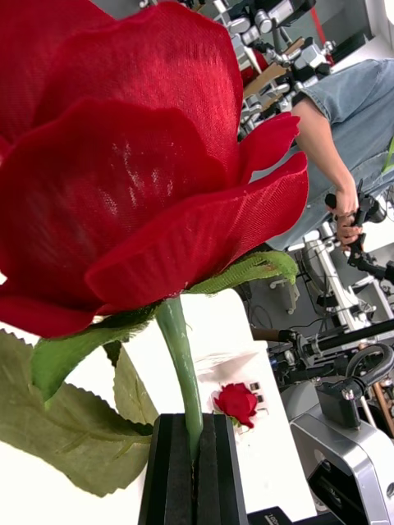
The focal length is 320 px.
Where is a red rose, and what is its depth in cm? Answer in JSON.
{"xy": [238, 402], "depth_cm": 60.2}
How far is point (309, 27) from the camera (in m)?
3.638
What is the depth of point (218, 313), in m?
0.812
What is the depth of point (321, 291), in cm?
345.5
